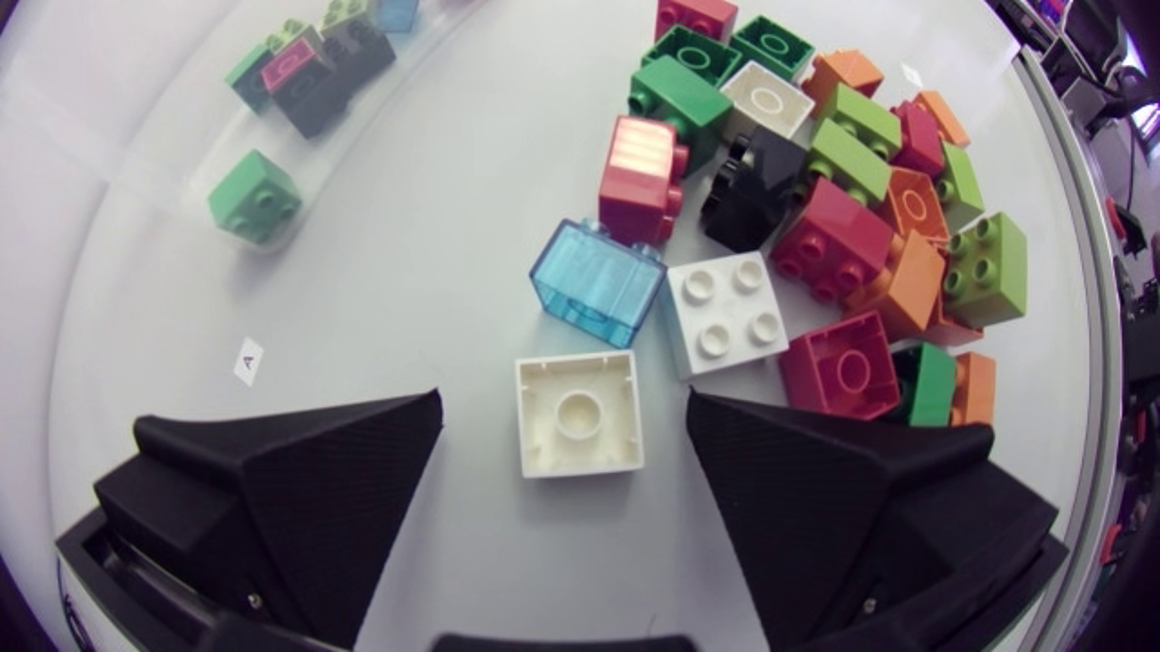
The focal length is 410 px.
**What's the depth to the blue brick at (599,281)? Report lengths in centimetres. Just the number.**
10.3

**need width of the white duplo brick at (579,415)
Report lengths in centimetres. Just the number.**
3.1

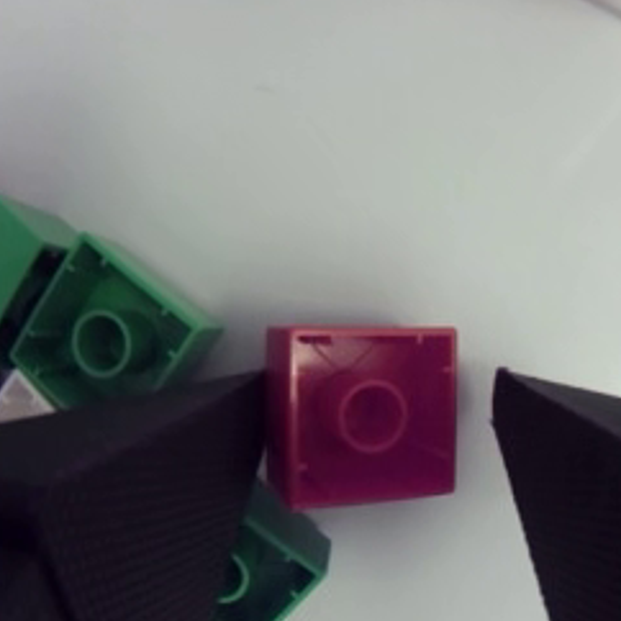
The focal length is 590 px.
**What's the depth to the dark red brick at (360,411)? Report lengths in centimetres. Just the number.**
10.8

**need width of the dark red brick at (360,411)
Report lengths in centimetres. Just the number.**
3.6

